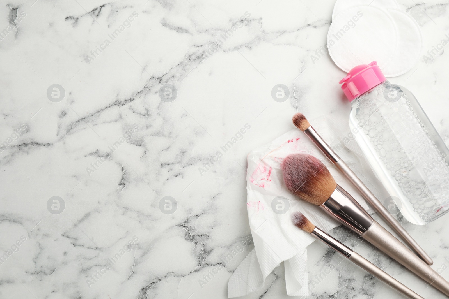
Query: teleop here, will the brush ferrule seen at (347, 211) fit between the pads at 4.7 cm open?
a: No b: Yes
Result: b: Yes
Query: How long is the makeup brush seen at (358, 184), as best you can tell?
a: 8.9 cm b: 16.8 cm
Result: b: 16.8 cm
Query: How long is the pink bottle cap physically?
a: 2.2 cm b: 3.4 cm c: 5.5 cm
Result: b: 3.4 cm
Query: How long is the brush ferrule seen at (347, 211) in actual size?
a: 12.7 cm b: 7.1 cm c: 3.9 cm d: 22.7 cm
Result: c: 3.9 cm
